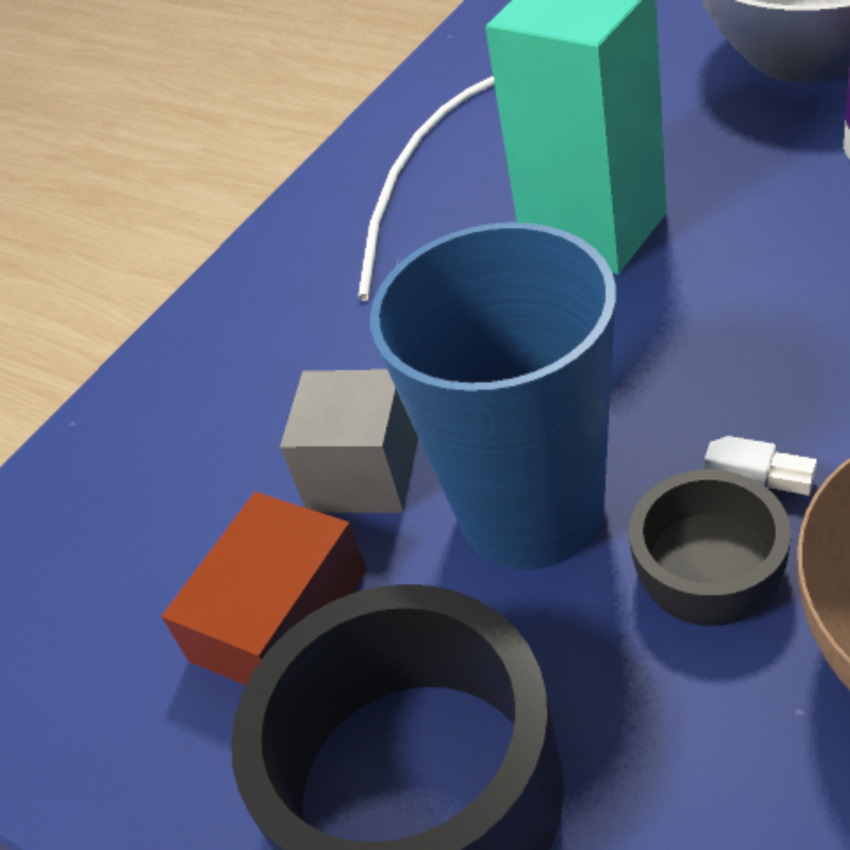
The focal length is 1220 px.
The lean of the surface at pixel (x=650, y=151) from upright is 0°.
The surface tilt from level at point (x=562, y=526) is 84°.
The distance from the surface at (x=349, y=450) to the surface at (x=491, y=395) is 0.102 m.
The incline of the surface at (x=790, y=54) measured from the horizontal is 61°.
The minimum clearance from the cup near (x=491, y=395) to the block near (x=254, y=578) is 0.035 m.
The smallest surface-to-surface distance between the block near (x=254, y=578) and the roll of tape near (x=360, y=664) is 0.015 m.
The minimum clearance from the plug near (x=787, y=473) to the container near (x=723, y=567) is 0.010 m.
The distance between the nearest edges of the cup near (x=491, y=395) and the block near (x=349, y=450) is 0.018 m.
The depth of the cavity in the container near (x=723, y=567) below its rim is 0.018 m.
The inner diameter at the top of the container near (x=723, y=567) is 0.044 m.
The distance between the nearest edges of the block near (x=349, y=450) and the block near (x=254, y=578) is 0.015 m.
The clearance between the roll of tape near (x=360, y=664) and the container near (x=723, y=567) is 0.054 m.
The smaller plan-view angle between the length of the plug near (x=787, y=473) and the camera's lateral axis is 23°.
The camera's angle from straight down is 44°.
